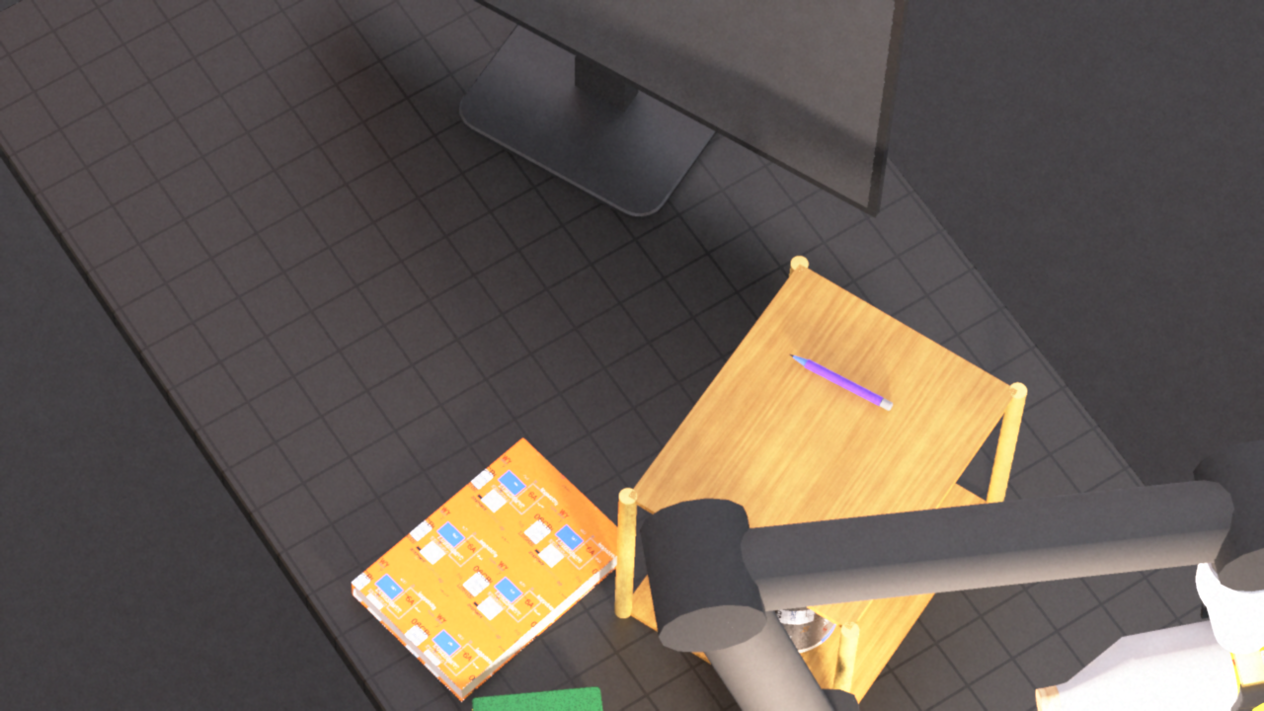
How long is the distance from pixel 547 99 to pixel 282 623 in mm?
989

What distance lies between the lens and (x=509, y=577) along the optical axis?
13.113 feet

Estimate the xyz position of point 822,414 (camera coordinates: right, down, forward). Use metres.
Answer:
(0.162, 0.050, 3.846)

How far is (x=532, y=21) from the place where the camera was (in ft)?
13.696

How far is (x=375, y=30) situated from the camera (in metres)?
4.288

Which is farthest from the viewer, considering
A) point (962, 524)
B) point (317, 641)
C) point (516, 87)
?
point (317, 641)

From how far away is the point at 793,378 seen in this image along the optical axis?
12.667 feet

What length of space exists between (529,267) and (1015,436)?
1.696 ft

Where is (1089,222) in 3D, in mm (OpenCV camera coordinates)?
(534, -155, 5272)

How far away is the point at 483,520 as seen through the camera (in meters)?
4.022

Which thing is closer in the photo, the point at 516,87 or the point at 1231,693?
the point at 1231,693

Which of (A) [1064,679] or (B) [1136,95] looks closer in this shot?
(A) [1064,679]

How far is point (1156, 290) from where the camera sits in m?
5.232

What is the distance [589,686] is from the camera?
3.978 meters

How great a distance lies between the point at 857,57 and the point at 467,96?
49.2 cm

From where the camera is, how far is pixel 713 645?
11.160ft

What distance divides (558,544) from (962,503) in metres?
0.367
